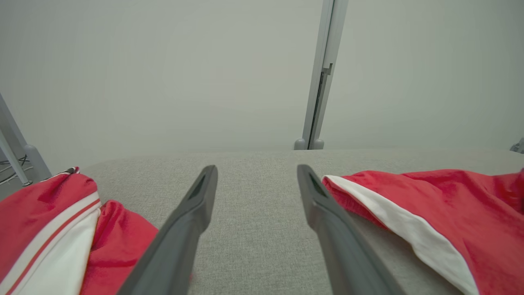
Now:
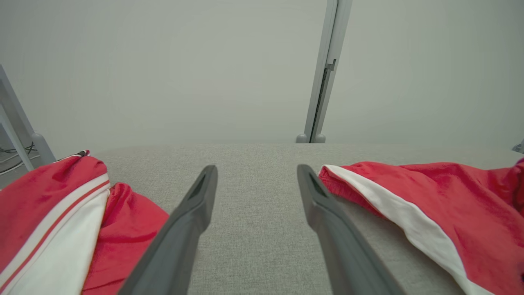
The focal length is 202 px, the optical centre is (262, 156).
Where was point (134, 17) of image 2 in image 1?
[126, 24]
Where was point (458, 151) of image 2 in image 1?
[460, 154]
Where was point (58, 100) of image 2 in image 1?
[51, 111]
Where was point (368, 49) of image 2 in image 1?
[365, 52]
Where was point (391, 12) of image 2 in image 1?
[386, 14]
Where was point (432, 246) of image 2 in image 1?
[442, 262]
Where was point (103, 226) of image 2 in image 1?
[93, 249]
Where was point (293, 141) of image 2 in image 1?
[292, 148]
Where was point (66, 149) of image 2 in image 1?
[59, 160]
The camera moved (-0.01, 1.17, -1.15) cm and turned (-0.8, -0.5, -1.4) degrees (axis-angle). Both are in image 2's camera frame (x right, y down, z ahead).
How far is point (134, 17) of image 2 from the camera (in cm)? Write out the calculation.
In image 1: (126, 24)
Lens distortion: too large to triangulate
Depth by eye ≈ 53.0 cm
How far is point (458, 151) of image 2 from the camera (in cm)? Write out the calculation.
In image 1: (460, 154)
Lens distortion: too large to triangulate
Depth by eye ≈ 45.0 cm
